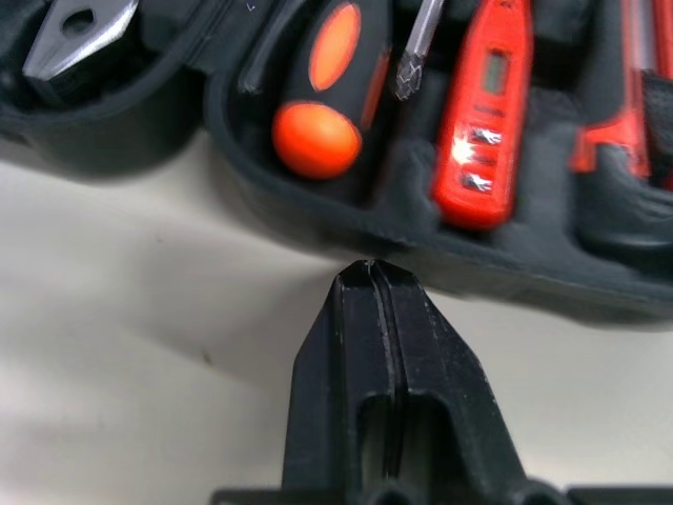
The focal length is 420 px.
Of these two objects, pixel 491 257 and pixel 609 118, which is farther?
pixel 609 118

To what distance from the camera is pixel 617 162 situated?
0.324 feet

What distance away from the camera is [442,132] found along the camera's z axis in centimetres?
10.2

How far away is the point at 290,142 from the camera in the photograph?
0.322 ft

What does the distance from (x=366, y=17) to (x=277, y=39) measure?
0.079ft

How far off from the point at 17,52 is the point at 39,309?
2.58 inches

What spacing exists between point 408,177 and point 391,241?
18mm

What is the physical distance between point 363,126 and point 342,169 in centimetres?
1.2

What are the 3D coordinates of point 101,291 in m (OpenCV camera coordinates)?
(-0.057, 0.009, 0.100)

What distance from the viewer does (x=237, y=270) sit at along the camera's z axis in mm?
102

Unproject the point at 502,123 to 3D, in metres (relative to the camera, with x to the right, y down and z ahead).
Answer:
(0.039, -0.031, 0.098)

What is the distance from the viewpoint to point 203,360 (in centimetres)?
9.5

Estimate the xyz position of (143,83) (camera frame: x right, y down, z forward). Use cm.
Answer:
(-4.5, -4.0, 9.6)

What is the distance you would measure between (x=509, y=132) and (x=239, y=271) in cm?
7.3

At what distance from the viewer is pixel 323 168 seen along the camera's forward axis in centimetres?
10.0

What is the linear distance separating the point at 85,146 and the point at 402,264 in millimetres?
80

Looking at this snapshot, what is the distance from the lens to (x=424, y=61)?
114 millimetres

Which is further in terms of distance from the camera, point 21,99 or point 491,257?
point 21,99

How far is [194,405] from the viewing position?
0.09 metres

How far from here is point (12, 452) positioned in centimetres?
8.8
